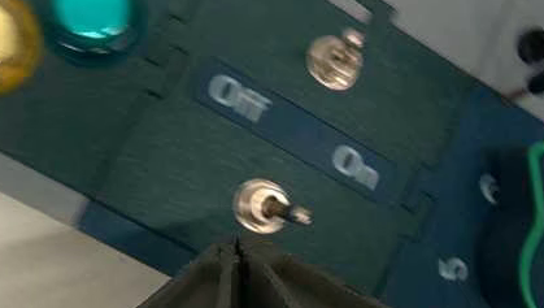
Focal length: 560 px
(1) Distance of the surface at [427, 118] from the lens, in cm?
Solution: 20.6
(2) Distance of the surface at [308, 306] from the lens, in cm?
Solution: 9.6
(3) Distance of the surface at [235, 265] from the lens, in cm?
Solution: 11.9
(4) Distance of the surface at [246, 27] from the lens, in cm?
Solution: 18.5
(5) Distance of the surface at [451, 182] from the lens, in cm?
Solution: 20.8
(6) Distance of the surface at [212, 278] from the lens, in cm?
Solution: 10.9
